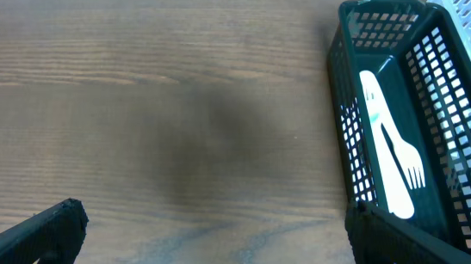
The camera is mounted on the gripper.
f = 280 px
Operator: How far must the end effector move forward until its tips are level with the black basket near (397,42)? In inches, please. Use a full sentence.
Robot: The forward offset of the black basket near (397,42) from the gripper's fingertips along the gripper's pointing direction is 12.3 in.
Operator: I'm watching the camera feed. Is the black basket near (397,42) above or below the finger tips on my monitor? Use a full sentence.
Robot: The black basket near (397,42) appears above the finger tips in the picture.
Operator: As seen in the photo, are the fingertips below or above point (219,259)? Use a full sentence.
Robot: In the photo, the fingertips are above point (219,259).
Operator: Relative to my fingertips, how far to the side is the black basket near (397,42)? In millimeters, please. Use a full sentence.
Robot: The lateral offset of the black basket near (397,42) from the gripper fingertips is 250 mm right.
